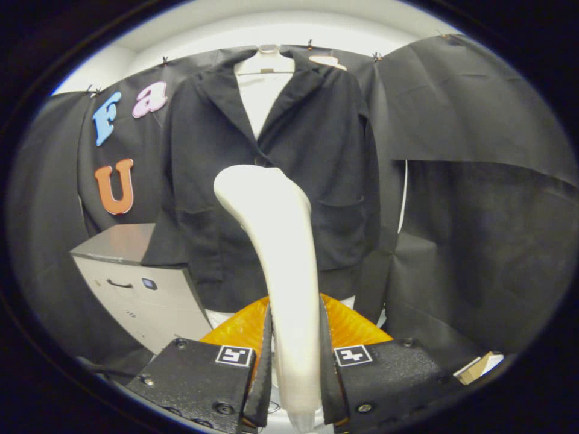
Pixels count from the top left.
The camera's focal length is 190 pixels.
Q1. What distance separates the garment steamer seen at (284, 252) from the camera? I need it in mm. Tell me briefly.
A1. I'd estimate 117 mm.

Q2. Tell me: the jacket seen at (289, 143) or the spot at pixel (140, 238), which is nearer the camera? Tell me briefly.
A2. The jacket seen at (289, 143) is nearer.

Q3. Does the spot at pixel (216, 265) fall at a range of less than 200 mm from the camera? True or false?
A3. False.

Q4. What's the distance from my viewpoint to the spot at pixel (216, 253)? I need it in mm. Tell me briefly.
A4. Its depth is about 326 mm.

